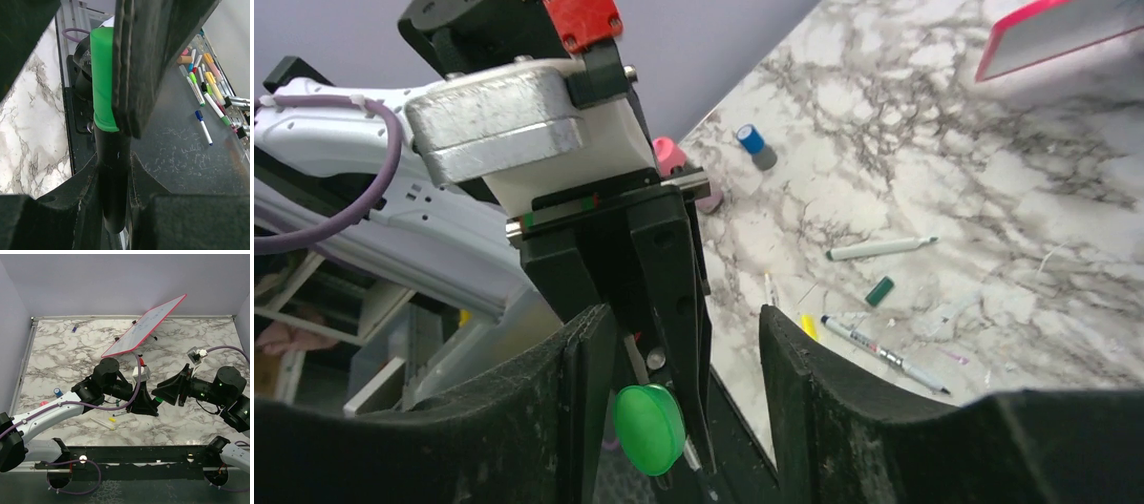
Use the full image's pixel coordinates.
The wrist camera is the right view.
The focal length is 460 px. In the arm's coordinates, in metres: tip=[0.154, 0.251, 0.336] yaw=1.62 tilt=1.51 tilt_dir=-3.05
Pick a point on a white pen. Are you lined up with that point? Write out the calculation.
White pen: pixel (882, 249)
Going straight down, the gripper lands at: (913, 472)
Error right in the image ≈ 0.026 m, after correcting for the viewing angle (in raw pixels, the point is left of the landing spot)
Error up in the image ≈ 0.209 m
Image right, in the arm's axes = (cos(yaw), sin(yaw)) = (cos(1.62), sin(1.62)) = (-0.049, 0.999)
Image up, in the arm's axes = (-sin(yaw), cos(yaw)) = (-0.999, -0.049)
Move = error right * image right + error up * image up = 0.026 * (-0.049, 0.999) + 0.209 * (-0.999, -0.049) = (-0.210, 0.016) m
Target = tip + move = (0.154, 0.251) + (-0.210, 0.016) = (-0.056, 0.267) m
Distance to move = sqrt((-0.210)^2 + 0.016^2) = 0.211 m
Lined up (within 0.02 m)? 0.211 >= 0.02, so no
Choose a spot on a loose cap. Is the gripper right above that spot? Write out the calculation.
Loose cap: pixel (879, 292)
Going straight down, the gripper lands at: (913, 472)
Error right in the image ≈ 0.013 m, after correcting for the viewing angle (in raw pixels, the point is left of the landing spot)
Error up in the image ≈ 0.163 m
Image right, in the arm's axes = (cos(yaw), sin(yaw)) = (cos(1.62), sin(1.62)) = (-0.049, 0.999)
Image up, in the arm's axes = (-sin(yaw), cos(yaw)) = (-0.999, -0.049)
Move = error right * image right + error up * image up = 0.013 * (-0.049, 0.999) + 0.163 * (-0.999, -0.049) = (-0.163, 0.005) m
Target = tip + move = (0.154, 0.251) + (-0.163, 0.005) = (-0.009, 0.256) m
Distance to move = sqrt((-0.163)^2 + 0.005^2) = 0.163 m
Lined up (within 0.02 m)? 0.163 >= 0.02, so no
